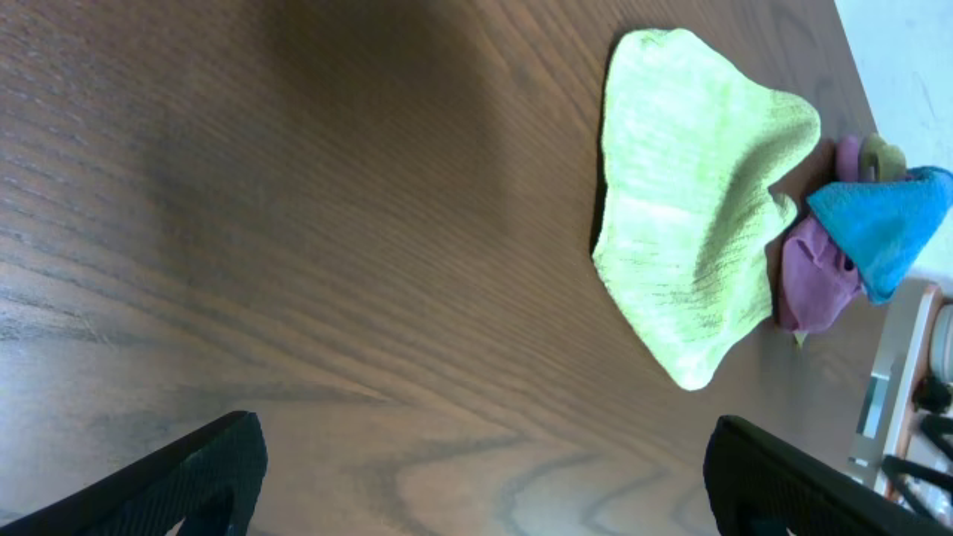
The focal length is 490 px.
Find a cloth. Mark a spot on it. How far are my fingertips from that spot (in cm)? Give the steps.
Where the fingertips would meet: pixel (475, 440), depth ≈ 9.5 cm
Cloth: pixel (709, 134), depth ≈ 38.5 cm
Ahead = object depth − fingertip depth = 38.5 − 9.5 = 29.0 cm
Right of the fingertips ≈ 18.5 cm
Down from the fingertips ≈ -14.2 cm
Distance = √(ahead² + right² + down²) = √(29.0² + 18.5² + (-14.2)²) = 37.2 cm
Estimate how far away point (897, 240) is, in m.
0.51
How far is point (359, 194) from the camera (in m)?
0.22
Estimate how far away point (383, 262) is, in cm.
22.8
